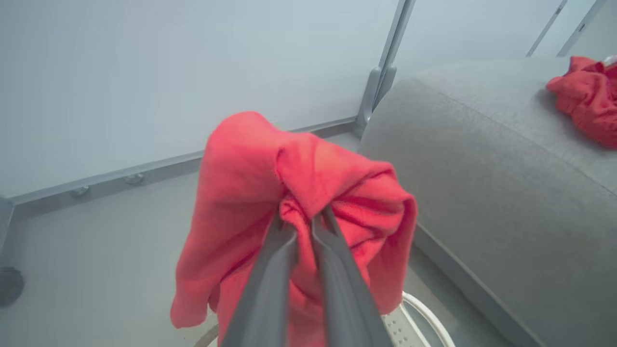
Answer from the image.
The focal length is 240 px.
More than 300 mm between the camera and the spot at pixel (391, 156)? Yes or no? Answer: yes
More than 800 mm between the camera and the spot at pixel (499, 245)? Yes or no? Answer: no
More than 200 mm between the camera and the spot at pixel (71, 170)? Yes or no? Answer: yes
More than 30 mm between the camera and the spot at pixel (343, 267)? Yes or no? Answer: yes
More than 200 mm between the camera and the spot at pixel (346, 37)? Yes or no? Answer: yes
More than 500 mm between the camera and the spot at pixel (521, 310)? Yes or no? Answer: no
